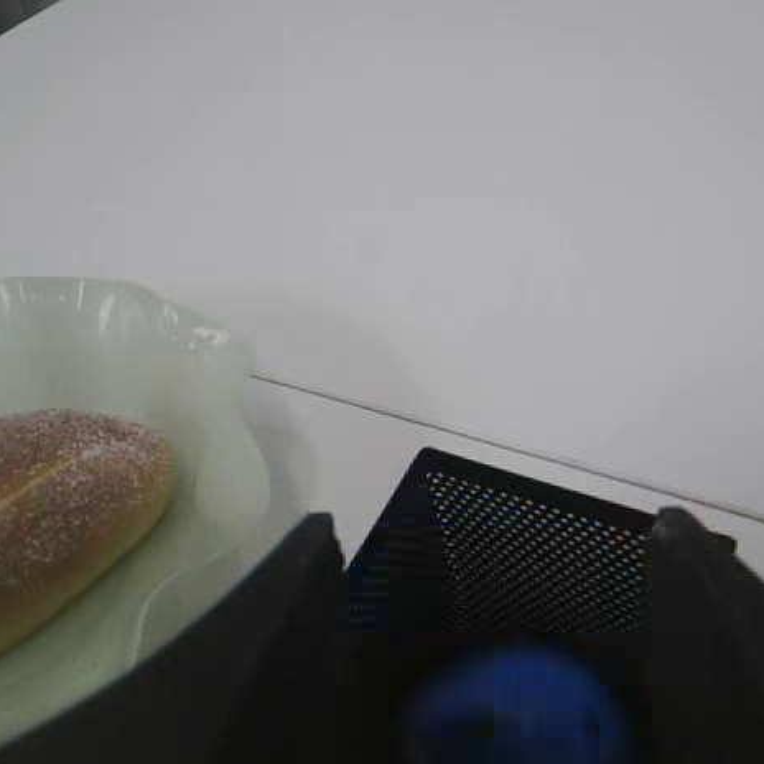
Q: My fingers vs the bread located at 68,486: how far apart, left to right in cm?
A: 13.1 cm left
Q: From the fingertips, how far forward (along the gripper axis) is the bread located at 68,486 in cm?
A: 12.4 cm
